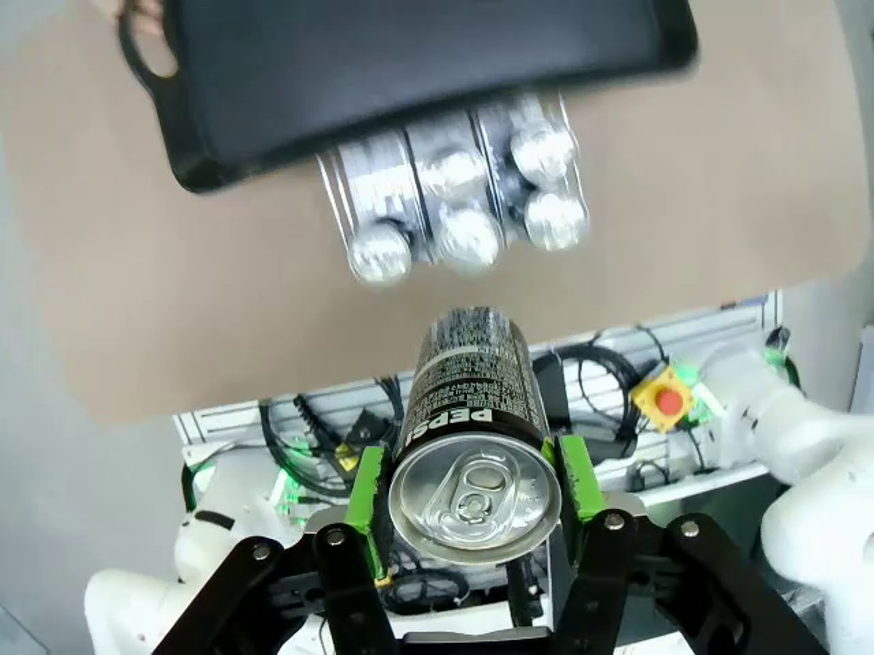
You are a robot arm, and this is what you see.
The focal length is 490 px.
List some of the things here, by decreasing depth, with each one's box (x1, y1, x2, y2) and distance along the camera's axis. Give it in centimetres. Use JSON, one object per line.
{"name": "yellow emergency stop button", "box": [631, 366, 695, 433], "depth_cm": 63.7}
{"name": "silver can", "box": [348, 220, 412, 287], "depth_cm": 40.1}
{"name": "silver can", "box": [434, 207, 504, 274], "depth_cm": 38.0}
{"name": "silver can", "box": [524, 191, 589, 251], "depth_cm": 37.3}
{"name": "silver can", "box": [422, 146, 488, 201], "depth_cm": 36.2}
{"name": "silver can", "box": [511, 121, 578, 188], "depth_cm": 35.6}
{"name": "silver can", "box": [389, 308, 561, 565], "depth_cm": 13.2}

